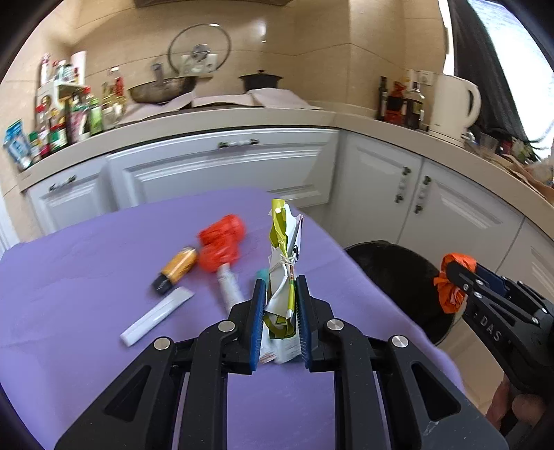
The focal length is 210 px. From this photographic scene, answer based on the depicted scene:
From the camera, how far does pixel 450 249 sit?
452 millimetres

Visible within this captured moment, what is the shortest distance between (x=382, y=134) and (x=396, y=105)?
18.10 inches

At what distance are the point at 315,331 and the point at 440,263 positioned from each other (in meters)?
0.62

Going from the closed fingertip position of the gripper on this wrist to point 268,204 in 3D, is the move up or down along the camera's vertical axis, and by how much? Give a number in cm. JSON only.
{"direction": "up", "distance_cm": 8.7}

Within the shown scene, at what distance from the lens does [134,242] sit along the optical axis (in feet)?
0.93

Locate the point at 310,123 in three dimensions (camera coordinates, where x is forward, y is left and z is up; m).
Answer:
(0.673, -0.110, 0.385)

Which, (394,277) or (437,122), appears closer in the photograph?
(394,277)

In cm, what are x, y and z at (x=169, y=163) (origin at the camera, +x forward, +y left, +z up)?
(51.6, 30.8, 19.3)

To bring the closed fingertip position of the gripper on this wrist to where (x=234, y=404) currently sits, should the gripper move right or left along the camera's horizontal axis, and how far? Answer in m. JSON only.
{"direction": "left", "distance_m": 0.035}

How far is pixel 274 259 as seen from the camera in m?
0.12

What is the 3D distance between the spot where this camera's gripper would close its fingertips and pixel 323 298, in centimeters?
10.7

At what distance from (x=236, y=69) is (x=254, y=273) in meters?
1.16

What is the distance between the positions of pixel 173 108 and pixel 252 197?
437 mm

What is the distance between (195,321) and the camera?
18.8 cm

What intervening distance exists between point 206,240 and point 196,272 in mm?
42

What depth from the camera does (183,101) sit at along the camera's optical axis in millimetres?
537

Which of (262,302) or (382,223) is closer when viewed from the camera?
(262,302)

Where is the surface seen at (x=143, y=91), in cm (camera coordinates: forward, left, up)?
(53.0, 50.0, 51.7)

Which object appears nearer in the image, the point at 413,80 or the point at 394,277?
the point at 394,277

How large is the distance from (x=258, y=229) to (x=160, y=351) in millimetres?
274

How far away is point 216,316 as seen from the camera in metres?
0.20

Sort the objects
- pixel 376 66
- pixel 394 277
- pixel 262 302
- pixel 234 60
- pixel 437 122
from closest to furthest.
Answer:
pixel 262 302 → pixel 394 277 → pixel 437 122 → pixel 376 66 → pixel 234 60

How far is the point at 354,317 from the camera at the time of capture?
7.76 inches

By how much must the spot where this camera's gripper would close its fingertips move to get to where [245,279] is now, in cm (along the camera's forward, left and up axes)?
(11.0, 3.9, -1.9)

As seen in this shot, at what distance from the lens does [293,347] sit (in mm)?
161

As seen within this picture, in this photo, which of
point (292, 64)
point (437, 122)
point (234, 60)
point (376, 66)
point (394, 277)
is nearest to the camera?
point (394, 277)

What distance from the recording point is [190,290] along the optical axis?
221 mm
